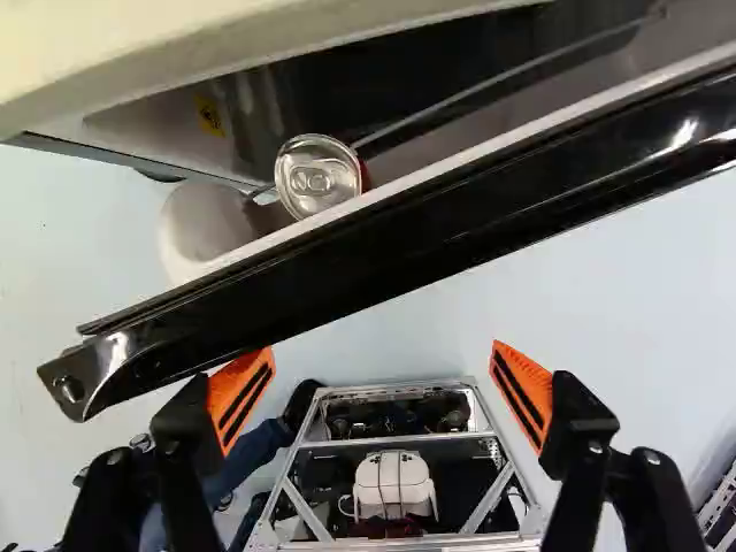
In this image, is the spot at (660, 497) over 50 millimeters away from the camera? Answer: Yes.
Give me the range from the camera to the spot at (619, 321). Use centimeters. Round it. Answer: Maybe 92 centimeters.
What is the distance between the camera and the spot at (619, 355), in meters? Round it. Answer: 0.95 meters, roughly.
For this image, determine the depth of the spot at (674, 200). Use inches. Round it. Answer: About 32 inches.
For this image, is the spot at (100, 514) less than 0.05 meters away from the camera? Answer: No.
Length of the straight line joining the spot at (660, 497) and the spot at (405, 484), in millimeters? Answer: Close to 595 millimeters.
